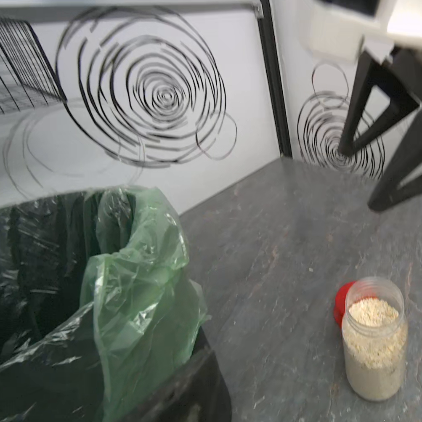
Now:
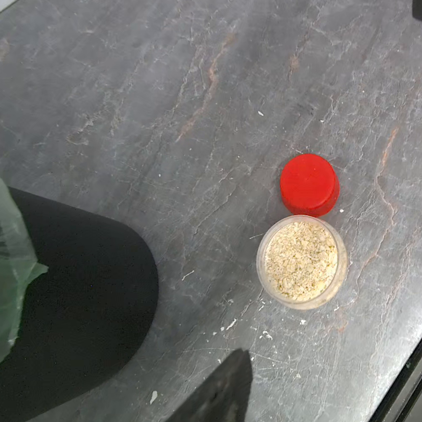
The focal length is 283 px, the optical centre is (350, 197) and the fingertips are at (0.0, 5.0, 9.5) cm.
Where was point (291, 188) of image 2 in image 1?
[345, 305]
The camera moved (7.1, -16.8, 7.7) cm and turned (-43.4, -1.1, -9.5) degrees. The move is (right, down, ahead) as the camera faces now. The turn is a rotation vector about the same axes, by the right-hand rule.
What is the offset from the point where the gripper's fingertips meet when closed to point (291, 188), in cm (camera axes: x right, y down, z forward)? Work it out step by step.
Same point in image 1: (345, 305)
Lens distortion: small, but non-square pixels can throw off triangulation
Depth ≈ 32.4 cm
Right of the camera = (x - centre x) * depth / focal length = (291 - 350) * 32.4 / 283 = -6.8 cm
Down from the camera = (y - centre y) * depth / focal length = (188 - 197) * 32.4 / 283 = -1.0 cm
Offset = (right, down, depth) - fingertips = (-6.8, -1.0, 32.4) - (0.0, 5.0, 9.5) = (-6.8, -6.0, 22.9) cm
If I closed now, would that point be between the fingertips? no
